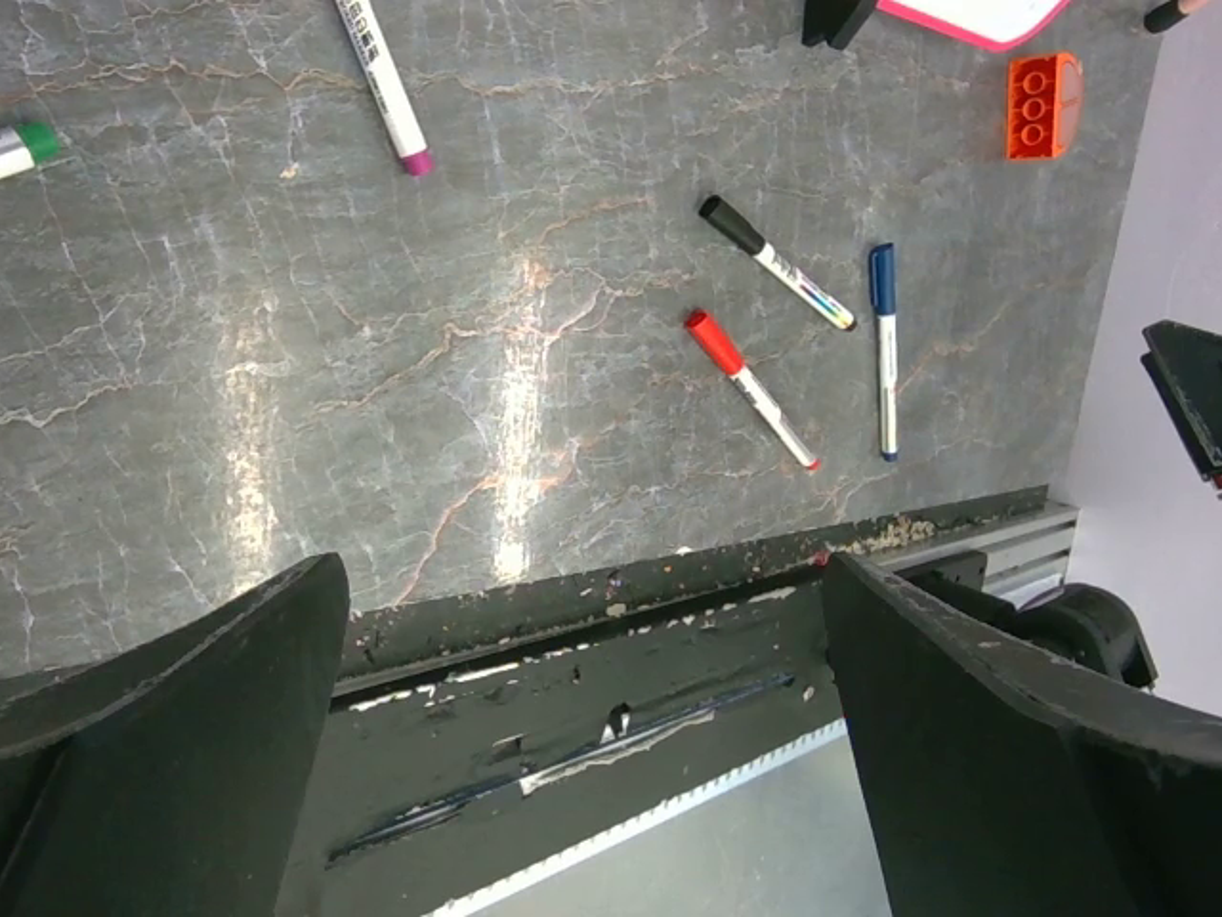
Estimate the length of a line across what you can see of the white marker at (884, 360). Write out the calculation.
Real size ≈ 14.1 cm
Endpoints: (881, 245), (888, 461)
Size in pixels = √((888 - 881)² + (461 - 245)²) = 216 px
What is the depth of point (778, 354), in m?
0.453
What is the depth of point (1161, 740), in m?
0.070
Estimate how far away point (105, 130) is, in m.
0.235
